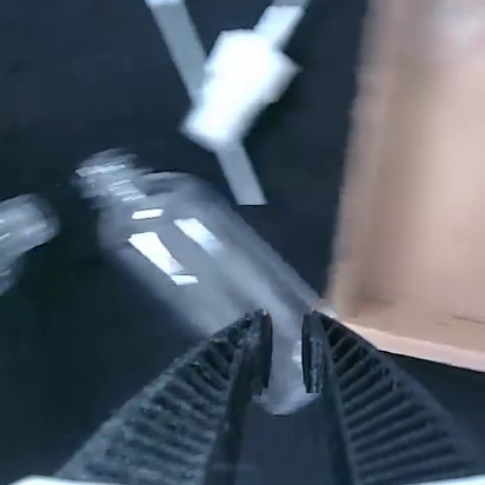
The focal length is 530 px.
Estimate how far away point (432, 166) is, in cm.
21.5
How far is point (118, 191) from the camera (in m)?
0.215
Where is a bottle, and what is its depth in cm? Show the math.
Position in the image: (172, 232)
Edges: (171, 308), (249, 228)
Span in pixels = sqrt((249 - 171)^2 + (308 - 228)^2) = 112 px
Actual span: about 4.6 cm
Distance from the camera = focal length * actual span / span in pixels = 530 * 4.6 / 112 = 21.8 cm
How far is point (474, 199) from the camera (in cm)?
21.6
